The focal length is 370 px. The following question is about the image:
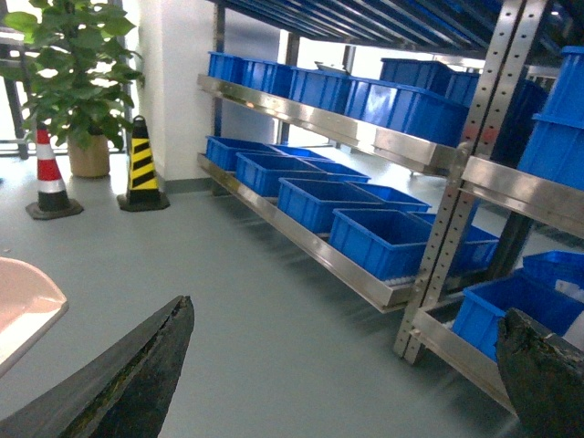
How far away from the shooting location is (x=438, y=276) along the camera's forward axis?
137.5 centimetres

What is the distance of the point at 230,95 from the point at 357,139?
1.128 meters

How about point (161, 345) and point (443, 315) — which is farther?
point (443, 315)

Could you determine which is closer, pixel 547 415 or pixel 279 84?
pixel 547 415

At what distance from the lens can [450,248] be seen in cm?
132.0

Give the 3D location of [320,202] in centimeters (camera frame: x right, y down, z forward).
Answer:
(10.3, -11.6, 173.2)

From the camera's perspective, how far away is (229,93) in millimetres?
2206

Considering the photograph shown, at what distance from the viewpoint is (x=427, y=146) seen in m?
1.168

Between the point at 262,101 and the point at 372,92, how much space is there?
75.5 cm

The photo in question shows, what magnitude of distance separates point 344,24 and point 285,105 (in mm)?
827

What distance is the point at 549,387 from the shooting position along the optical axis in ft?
0.260

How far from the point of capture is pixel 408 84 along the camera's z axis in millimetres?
1847

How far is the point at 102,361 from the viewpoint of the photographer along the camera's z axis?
0.076 meters

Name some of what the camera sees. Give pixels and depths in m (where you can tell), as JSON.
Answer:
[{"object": "shiny steel shelf rack", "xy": [365, 137], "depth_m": 1.376}, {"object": "leafy green potted plant", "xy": [78, 82]}]

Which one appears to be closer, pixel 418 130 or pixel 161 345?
pixel 161 345

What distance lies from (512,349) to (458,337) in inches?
48.73

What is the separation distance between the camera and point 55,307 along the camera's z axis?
255mm

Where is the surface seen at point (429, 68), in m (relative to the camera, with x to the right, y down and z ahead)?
(0.628, -0.762, 1.758)
